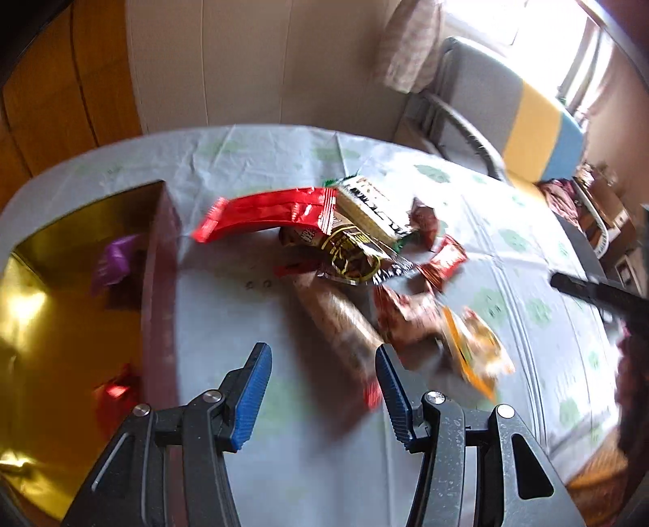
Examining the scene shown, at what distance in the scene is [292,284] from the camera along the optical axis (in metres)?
0.20

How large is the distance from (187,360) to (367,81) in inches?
49.66

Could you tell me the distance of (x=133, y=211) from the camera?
0.602ft

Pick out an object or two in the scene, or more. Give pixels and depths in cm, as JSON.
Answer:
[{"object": "dark wrapper", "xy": [353, 255], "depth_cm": 18.3}, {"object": "long red wrapper", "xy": [263, 211], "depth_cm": 19.2}, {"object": "wafer pack", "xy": [364, 206], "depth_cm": 22.9}, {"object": "brown bar", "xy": [336, 320], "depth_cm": 16.3}, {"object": "orange packet", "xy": [474, 349], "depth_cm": 15.0}, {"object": "maroon box", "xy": [162, 284], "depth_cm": 15.0}]

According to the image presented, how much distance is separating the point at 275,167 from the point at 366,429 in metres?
0.28

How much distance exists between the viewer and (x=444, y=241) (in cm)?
24.1

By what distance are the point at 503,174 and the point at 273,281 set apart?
2.290ft

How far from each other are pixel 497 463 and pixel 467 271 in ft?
0.76

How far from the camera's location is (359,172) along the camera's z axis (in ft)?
0.95

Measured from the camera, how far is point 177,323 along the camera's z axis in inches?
6.56

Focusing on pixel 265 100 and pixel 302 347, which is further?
pixel 265 100

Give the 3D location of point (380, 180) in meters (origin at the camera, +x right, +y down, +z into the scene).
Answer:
(0.074, -0.130, 0.291)

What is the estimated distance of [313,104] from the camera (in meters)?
0.98

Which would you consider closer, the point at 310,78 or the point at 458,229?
the point at 458,229

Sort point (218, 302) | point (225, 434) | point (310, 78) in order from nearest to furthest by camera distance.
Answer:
1. point (225, 434)
2. point (218, 302)
3. point (310, 78)

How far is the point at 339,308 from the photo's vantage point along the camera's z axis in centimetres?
16.8

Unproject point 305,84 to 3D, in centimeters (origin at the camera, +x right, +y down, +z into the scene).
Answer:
(-7.8, -92.2, 88.6)

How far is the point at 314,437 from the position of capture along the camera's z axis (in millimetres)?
142
